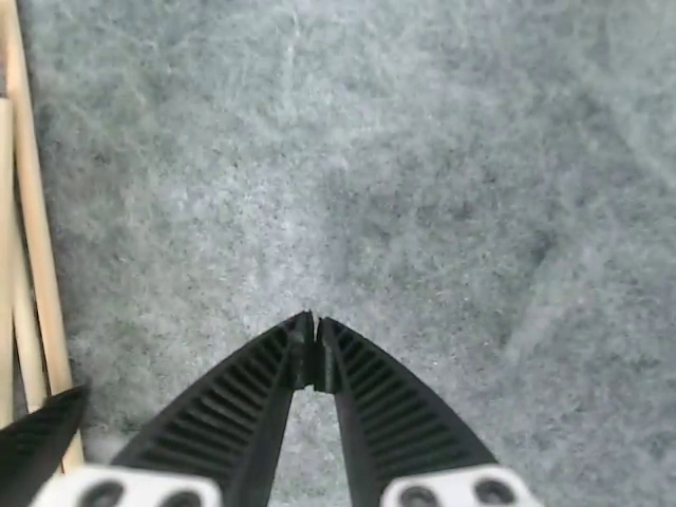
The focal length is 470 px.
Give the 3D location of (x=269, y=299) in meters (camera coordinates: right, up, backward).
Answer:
(-0.023, -0.013, -0.140)

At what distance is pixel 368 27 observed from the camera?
0.425 feet

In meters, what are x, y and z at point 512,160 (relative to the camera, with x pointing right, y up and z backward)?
(0.044, 0.025, -0.128)

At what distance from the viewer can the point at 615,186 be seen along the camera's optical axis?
0.125 meters

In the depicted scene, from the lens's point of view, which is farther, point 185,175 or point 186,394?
point 185,175

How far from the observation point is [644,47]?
0.122 metres

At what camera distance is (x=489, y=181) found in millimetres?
130

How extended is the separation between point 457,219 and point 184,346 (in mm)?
89

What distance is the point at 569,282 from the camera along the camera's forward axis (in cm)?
12.9

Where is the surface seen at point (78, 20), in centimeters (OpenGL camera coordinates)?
(-7.9, 6.8, -13.9)

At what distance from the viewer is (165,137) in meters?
0.138

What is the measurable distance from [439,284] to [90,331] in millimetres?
106

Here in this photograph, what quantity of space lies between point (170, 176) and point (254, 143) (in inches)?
1.05

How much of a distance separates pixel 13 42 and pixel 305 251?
4.10 inches

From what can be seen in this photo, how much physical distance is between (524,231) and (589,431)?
0.189 ft

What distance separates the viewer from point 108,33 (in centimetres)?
13.8

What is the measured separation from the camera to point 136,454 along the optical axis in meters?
0.080

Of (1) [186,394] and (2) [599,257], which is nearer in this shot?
(1) [186,394]

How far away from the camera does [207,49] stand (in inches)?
5.30

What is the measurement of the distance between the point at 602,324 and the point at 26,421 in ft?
0.503
